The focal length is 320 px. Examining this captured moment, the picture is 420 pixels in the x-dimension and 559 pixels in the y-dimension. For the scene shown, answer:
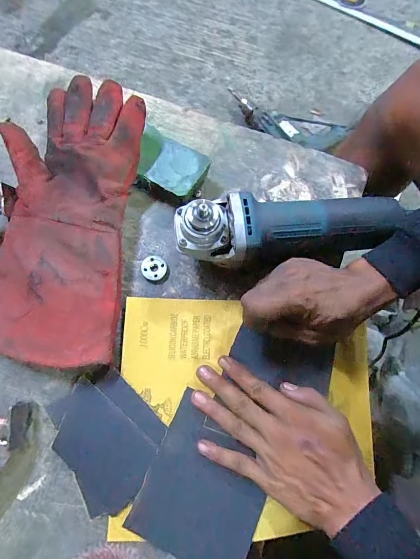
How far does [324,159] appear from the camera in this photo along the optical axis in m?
0.42

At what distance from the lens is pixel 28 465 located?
1.034ft

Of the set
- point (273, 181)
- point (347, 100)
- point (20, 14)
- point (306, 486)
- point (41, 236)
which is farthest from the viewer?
point (20, 14)

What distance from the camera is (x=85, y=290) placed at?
32.9 centimetres

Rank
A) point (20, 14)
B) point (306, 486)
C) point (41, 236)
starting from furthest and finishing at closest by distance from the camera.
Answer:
point (20, 14), point (41, 236), point (306, 486)

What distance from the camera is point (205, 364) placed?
0.34m

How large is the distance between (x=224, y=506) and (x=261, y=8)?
4.908 feet

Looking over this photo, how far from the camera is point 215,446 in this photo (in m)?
0.31

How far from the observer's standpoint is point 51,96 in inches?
15.27

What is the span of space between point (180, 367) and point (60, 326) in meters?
0.13

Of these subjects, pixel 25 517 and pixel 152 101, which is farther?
pixel 152 101

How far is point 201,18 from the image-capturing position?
1.14 m

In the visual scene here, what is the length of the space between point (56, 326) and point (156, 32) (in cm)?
121.6

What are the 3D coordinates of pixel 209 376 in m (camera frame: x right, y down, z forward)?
(-0.001, 0.100, 0.329)

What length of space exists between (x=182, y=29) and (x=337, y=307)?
4.110ft

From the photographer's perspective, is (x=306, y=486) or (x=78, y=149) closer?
(x=306, y=486)

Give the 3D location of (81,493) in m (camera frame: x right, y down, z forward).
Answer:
(-0.125, 0.207, 0.311)

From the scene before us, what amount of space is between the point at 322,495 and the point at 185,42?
132.8 centimetres

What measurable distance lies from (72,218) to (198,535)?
33.8cm

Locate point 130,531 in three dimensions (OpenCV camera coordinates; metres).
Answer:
(-0.074, 0.236, 0.301)

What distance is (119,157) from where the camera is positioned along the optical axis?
35.2 cm

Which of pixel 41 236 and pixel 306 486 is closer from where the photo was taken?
pixel 306 486

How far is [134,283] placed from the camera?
366mm
